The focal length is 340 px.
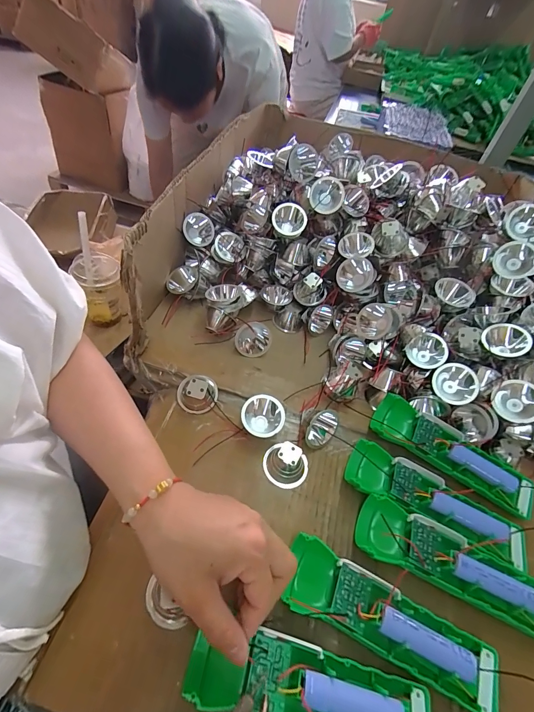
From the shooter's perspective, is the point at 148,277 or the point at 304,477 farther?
the point at 148,277

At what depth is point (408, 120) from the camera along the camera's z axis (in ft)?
2.77

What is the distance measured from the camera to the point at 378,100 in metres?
1.02

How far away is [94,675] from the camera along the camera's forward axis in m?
0.24

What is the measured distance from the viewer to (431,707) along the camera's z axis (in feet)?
0.81

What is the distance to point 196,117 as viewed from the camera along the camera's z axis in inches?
25.81

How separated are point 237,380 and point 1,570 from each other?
9.80 inches

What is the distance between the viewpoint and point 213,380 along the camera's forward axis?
38.3 cm

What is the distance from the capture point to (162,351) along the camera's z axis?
386 millimetres

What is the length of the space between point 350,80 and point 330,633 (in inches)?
53.07

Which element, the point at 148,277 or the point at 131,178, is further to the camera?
the point at 131,178

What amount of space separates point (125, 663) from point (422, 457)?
0.977ft

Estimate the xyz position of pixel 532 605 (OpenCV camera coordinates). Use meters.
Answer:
(0.196, 0.183, 0.273)

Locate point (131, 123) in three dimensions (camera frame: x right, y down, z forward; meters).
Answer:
(-0.482, -0.829, 1.165)

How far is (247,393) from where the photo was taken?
0.38 metres

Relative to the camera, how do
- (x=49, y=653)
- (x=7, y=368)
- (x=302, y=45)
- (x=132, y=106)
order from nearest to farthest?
(x=7, y=368) < (x=49, y=653) < (x=302, y=45) < (x=132, y=106)

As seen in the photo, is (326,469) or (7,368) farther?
(326,469)

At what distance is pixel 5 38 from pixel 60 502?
227.1 cm

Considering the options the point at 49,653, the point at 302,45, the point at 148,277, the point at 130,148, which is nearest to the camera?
the point at 49,653

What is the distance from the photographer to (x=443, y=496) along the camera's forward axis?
0.32 meters

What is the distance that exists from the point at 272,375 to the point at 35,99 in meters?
2.08

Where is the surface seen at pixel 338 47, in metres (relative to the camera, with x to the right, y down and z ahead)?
(0.198, -0.859, 0.925)

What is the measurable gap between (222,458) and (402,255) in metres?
0.31
